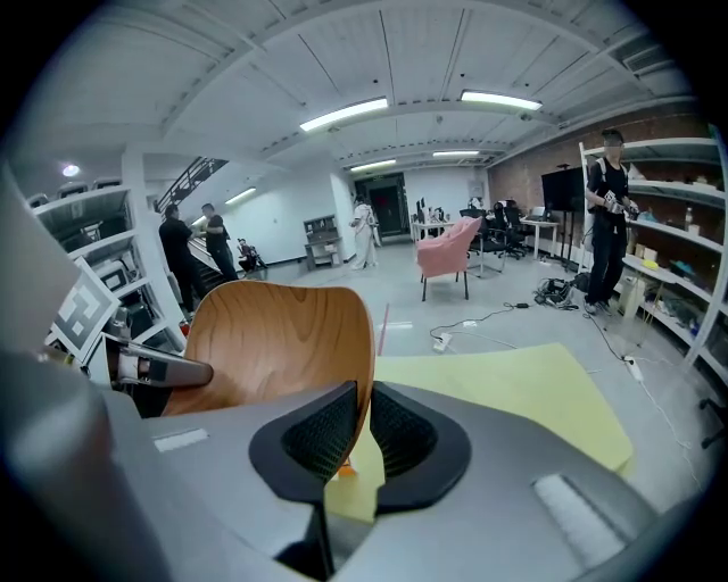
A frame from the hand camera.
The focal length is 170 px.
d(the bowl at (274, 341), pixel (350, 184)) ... 623 cm
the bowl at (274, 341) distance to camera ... 18 cm
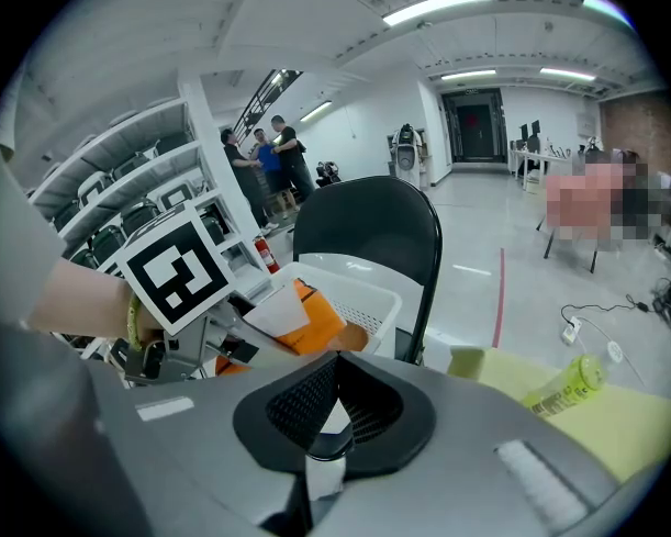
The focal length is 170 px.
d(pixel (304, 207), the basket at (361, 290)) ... 31 cm
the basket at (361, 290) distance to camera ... 32 cm
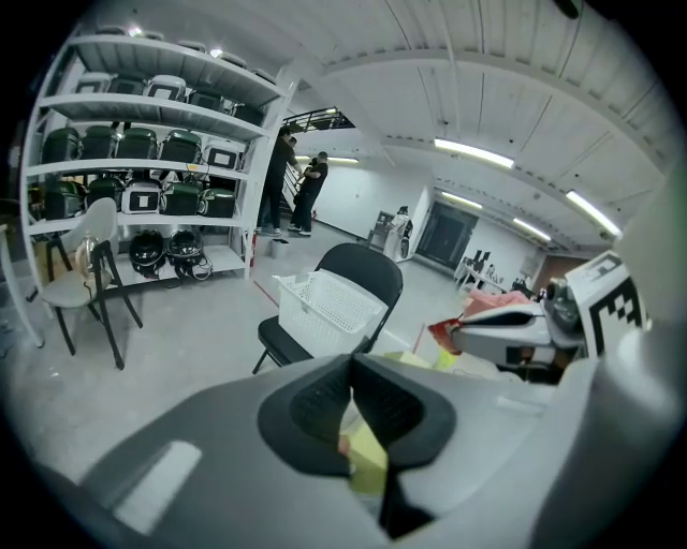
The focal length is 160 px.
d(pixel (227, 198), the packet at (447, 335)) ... 165 cm
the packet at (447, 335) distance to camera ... 16 cm
